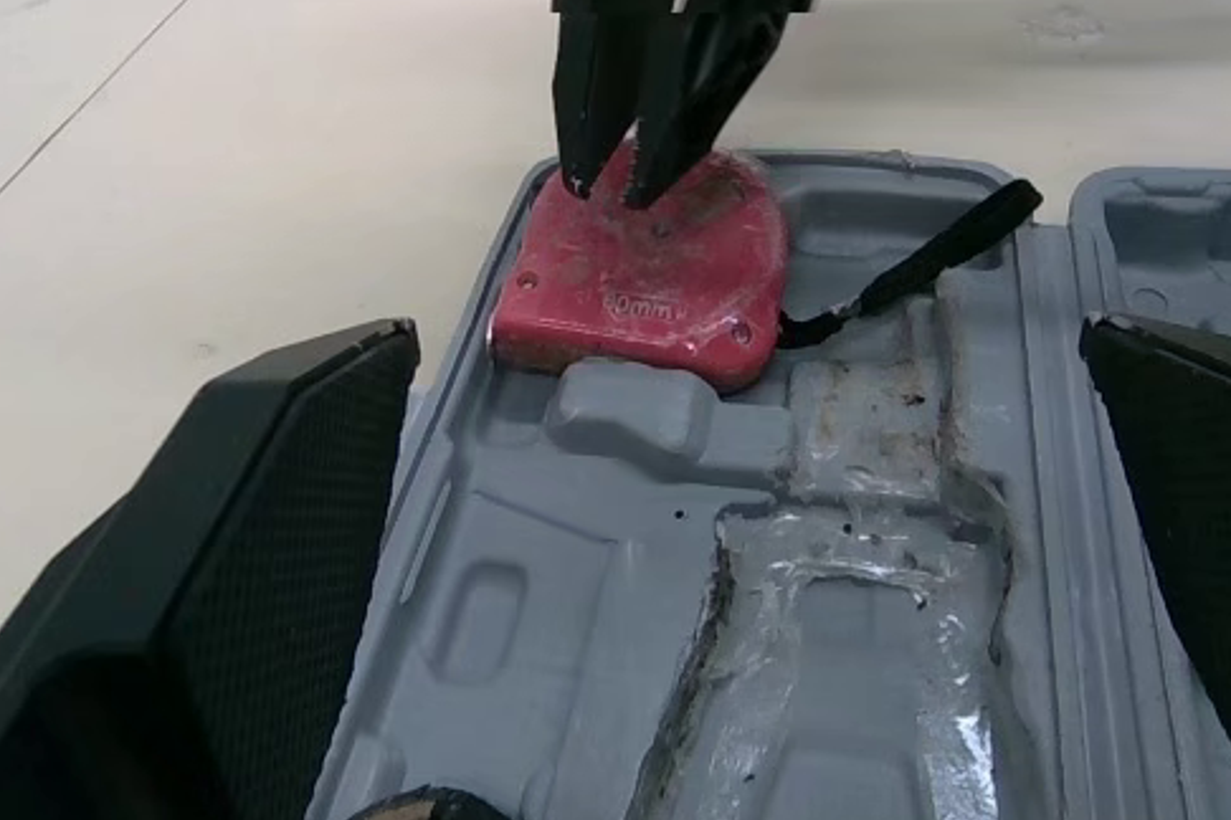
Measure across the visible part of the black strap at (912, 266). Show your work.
Actual size ~ 6.6 cm
Edge pixels: (778, 344), (1039, 194)
Size in the image = sqrt((1039 - 778)**2 + (344 - 194)**2) = 301 px
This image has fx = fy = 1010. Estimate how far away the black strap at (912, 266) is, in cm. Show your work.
Depth = focal length * actual size / size in the image = 1010 * 6.6 / 301 = 22.1 cm
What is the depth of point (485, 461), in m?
0.21
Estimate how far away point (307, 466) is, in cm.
7.4
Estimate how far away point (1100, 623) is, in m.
0.16
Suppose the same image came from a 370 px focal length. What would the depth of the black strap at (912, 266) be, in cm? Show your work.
Depth = focal length * actual size / size in the image = 370 * 6.6 / 301 = 8.1 cm
